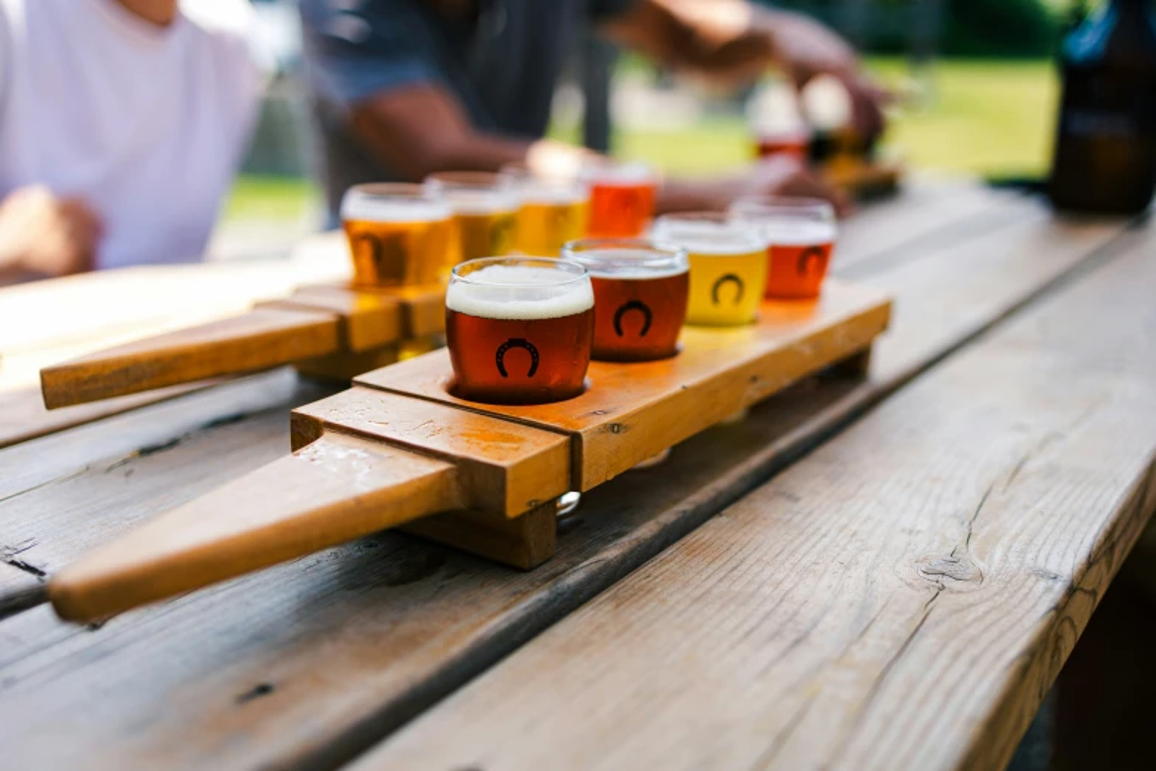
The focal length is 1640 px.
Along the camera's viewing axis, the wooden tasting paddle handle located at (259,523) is 0.594 metres out.
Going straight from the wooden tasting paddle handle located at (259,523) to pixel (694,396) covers 0.236 metres.
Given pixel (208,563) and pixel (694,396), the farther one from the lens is pixel (694,396).
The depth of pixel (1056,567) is 0.688 metres.
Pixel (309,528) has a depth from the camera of 0.606 metres.
